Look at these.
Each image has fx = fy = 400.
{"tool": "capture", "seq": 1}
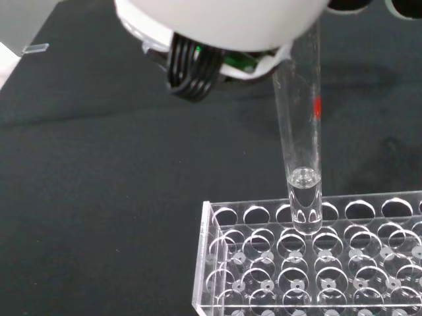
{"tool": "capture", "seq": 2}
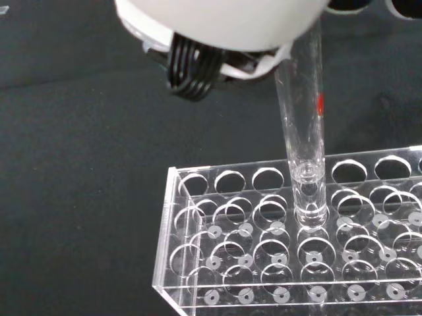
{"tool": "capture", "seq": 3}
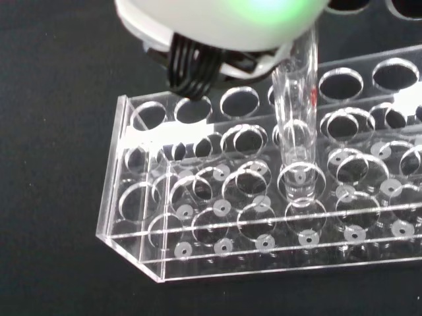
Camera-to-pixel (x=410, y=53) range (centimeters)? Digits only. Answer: 18.5
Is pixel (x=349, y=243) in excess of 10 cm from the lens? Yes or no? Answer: Yes.
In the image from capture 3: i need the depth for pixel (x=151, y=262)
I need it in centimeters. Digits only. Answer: 20.4
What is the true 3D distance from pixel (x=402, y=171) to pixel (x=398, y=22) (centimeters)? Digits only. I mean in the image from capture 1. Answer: 23.4
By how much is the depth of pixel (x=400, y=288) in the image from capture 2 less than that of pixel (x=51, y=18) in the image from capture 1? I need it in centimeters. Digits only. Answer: 46.7
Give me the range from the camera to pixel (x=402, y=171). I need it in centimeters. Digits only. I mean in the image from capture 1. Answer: 37.0
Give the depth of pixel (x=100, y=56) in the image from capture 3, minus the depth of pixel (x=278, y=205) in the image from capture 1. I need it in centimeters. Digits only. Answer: 5.4
